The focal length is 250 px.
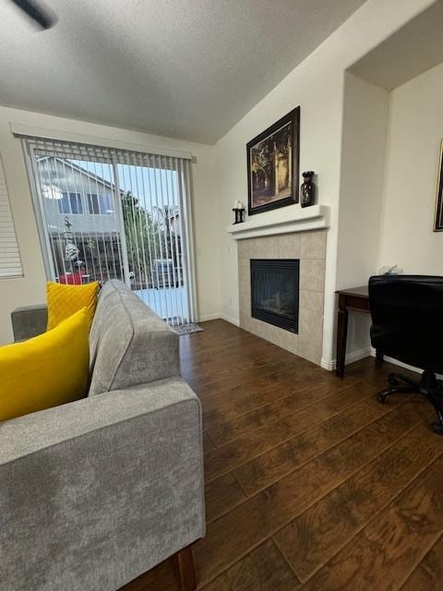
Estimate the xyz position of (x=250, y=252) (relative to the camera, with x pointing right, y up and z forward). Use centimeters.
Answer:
(36, 53, 301)

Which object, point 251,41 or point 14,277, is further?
point 14,277

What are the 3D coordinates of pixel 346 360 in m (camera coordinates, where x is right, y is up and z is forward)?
(1.15, -0.60, 2.26)

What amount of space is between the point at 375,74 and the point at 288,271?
162cm

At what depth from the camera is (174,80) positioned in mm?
2166

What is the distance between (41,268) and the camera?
2.78 metres

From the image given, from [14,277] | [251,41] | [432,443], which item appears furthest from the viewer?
[14,277]

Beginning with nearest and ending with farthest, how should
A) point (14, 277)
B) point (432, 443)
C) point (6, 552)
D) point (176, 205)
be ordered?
point (6, 552) → point (432, 443) → point (14, 277) → point (176, 205)

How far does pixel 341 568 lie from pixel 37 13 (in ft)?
10.3

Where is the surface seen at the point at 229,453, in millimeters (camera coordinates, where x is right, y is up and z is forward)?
(42, -854, 1323)

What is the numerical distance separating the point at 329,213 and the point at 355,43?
1.09m

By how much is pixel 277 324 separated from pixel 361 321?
0.81 meters

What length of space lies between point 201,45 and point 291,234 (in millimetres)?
1597

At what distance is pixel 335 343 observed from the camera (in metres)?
2.12

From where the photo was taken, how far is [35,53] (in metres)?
1.83

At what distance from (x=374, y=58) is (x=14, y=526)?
2.79 metres

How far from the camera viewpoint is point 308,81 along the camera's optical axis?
2008 millimetres

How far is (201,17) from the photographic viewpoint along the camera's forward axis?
5.24 feet

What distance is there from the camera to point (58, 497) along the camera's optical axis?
0.55 m

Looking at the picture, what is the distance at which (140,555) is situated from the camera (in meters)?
0.70

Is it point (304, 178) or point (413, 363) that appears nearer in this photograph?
point (413, 363)

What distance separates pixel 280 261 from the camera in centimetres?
258

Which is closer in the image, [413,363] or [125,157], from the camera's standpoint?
[413,363]
